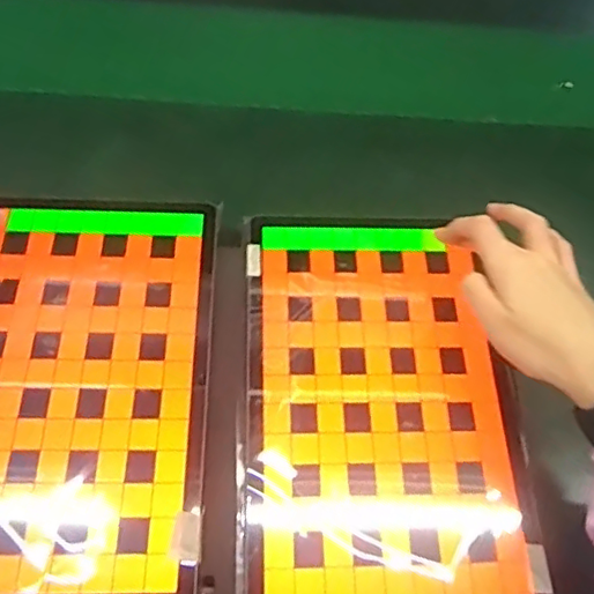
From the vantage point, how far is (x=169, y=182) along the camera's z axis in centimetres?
54.4

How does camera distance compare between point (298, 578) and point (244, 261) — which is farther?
point (244, 261)

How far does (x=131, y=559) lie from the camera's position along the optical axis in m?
0.364

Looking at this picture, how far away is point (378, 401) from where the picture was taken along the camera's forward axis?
40.9cm

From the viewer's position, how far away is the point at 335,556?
0.371 m

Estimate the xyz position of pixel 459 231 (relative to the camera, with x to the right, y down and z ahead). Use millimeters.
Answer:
(103, -42, 415)

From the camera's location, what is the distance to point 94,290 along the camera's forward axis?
0.425 metres

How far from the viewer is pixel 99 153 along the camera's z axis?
544 mm

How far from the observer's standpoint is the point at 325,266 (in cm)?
44.7

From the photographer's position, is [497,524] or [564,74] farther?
[564,74]

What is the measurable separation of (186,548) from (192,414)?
72mm

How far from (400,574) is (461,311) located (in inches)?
6.52

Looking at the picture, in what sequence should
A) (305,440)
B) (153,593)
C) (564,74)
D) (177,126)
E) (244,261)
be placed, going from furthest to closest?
(564,74), (177,126), (244,261), (305,440), (153,593)

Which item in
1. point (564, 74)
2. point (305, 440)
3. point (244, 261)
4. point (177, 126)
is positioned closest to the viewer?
point (305, 440)

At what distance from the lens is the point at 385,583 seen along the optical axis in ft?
1.206

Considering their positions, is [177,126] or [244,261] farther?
[177,126]

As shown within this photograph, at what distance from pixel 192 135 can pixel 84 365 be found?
0.219 metres

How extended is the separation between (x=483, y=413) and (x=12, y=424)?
280 millimetres

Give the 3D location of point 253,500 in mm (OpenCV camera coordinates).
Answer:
(-24, 113, 381)

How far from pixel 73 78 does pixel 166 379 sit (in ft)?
1.108

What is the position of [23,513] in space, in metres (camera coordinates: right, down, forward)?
(-0.148, 0.116, 0.368)

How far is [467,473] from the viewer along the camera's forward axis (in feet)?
1.301

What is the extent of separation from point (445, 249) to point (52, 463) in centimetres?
28.3
